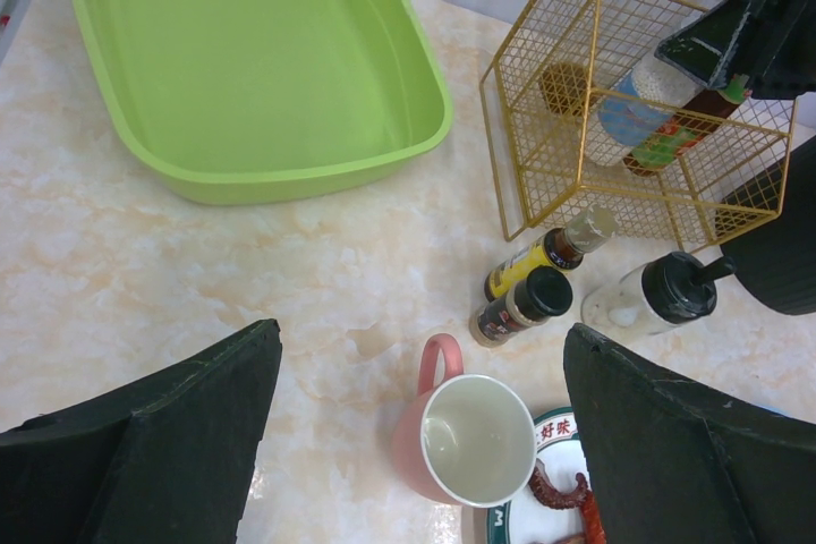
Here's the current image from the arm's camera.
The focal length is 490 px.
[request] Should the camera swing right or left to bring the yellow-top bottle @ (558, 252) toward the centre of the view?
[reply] Right
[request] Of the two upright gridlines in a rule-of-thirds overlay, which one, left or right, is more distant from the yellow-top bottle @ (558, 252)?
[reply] Left
